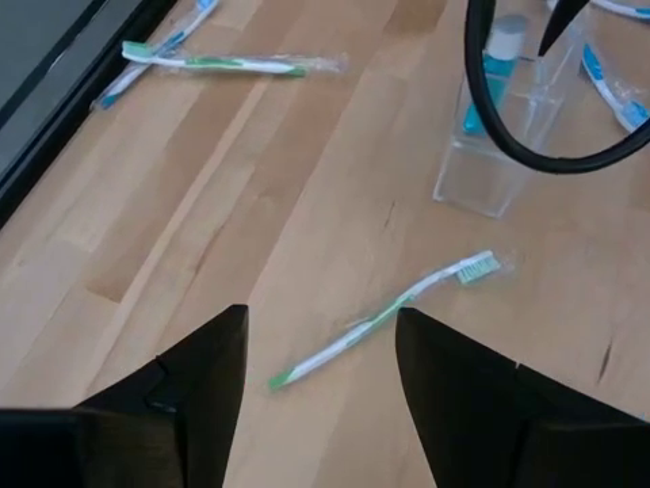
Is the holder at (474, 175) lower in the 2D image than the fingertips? no
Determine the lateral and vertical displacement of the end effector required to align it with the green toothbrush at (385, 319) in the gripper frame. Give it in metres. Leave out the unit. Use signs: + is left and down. (-0.064, 0.098)
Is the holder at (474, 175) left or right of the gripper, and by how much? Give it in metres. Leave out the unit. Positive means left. -0.146
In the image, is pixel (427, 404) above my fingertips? no
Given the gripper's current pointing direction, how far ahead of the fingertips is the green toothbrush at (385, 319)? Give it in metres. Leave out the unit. 0.179
